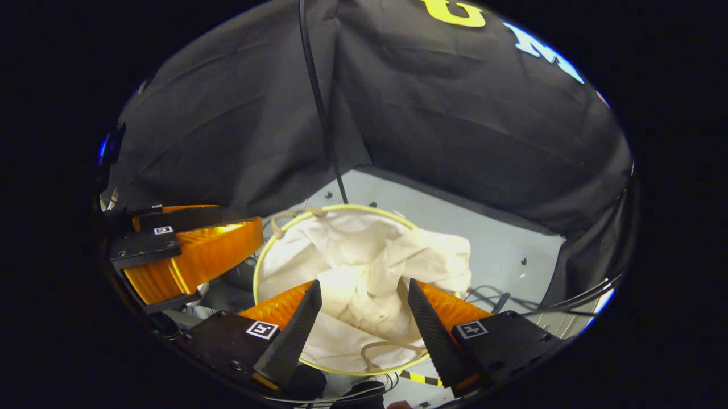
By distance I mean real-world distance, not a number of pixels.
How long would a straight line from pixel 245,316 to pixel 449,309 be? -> 12.4 centimeters.
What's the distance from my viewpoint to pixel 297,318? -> 8.2 centimeters.
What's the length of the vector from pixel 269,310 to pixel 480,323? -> 12.0 centimeters.
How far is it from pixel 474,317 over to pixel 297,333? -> 10.5 centimeters.
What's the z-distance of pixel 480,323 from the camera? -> 6.2 centimeters.
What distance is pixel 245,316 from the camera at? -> 7.1 centimeters.
